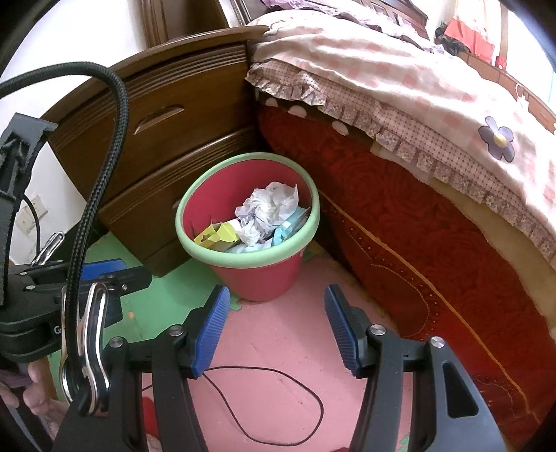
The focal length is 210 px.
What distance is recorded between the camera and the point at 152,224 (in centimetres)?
35.7

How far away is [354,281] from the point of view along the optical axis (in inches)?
19.59

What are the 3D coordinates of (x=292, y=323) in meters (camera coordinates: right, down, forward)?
(0.033, 0.212, 0.449)

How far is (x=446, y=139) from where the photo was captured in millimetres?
144

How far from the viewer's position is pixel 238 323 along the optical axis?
45.1cm

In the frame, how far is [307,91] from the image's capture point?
229 millimetres

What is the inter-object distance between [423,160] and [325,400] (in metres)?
0.48

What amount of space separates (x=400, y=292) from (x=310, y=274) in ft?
0.77

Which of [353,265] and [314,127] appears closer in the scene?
[314,127]

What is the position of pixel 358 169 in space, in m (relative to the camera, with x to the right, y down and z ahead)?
(0.113, -0.087, 0.275)

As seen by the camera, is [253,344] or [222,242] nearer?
[222,242]

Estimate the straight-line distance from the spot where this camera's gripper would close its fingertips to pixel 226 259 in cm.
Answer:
15.1

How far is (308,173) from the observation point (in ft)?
1.19

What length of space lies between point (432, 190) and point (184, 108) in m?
0.36

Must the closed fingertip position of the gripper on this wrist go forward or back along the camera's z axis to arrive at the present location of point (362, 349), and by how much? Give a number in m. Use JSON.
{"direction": "back", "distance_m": 0.059}

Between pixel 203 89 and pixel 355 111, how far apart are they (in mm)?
224

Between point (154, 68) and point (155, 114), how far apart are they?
7.3 cm

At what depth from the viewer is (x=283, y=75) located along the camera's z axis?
0.24 meters

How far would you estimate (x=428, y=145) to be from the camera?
0.528ft

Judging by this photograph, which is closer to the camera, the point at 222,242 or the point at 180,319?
the point at 222,242

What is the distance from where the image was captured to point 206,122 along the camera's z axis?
302 millimetres

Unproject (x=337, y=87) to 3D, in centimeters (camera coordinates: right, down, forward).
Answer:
(7.4, -17.9, 21.4)

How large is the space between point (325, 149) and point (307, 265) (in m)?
0.32

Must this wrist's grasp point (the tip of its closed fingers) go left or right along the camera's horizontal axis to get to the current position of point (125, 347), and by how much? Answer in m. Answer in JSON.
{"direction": "left", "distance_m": 0.072}

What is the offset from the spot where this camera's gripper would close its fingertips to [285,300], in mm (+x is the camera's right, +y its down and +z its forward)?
(16, 128, 351)
